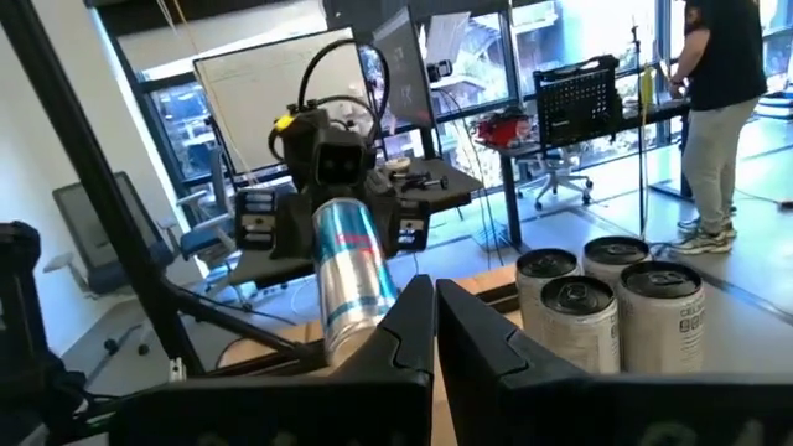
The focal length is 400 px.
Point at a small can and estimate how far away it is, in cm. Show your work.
Position in the image: (549, 264)
Edges: (522, 315), (558, 249)
Apparent size = sqrt((558 - 522)^2 + (315 - 249)^2) = 75 px
Real size ≈ 7.0 cm
Depth = focal length * real size / apparent size = 400 * 7.0 / 75 = 37.3 cm
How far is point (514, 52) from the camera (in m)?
3.62
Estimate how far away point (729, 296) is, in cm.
195.1
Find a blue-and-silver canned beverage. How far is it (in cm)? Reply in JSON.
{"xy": [342, 234], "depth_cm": 28.7}
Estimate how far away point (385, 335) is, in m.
0.07
